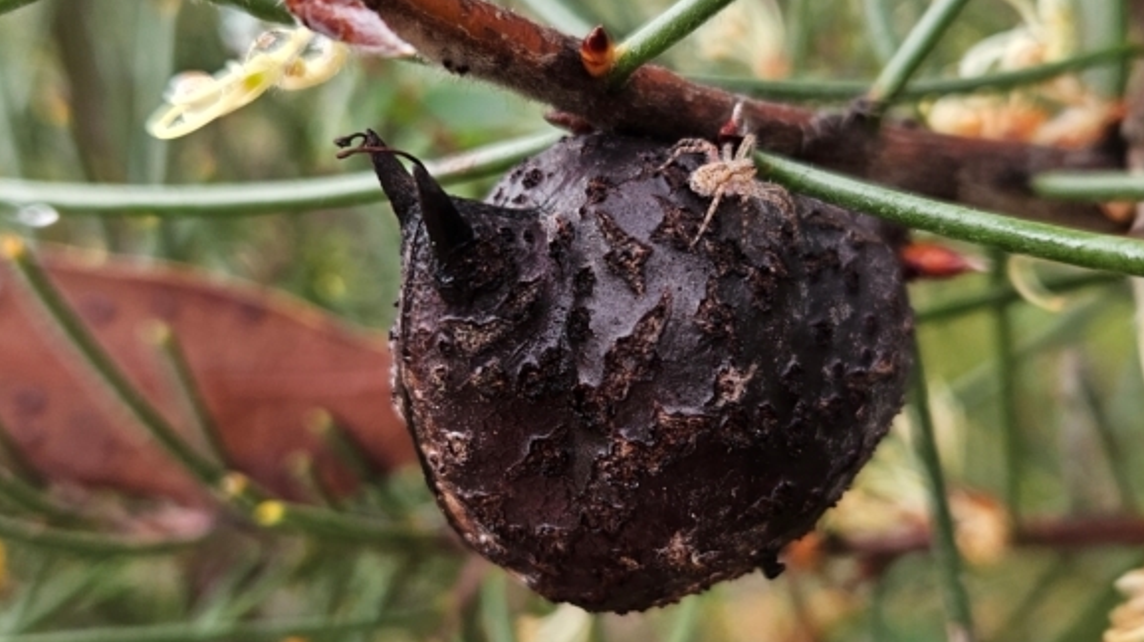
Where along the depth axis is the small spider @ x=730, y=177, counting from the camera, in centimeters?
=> Around 9.3 centimeters.
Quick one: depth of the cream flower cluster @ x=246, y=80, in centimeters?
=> 8.5 centimeters or so.
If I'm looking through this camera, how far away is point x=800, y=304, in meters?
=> I'd say 0.095 meters.
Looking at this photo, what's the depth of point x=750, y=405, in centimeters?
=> I'd estimate 9.3 centimeters.
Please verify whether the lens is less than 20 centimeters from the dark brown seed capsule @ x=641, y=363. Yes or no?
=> Yes.
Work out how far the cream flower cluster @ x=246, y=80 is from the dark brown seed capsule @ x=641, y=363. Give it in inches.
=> 0.9 inches or so.
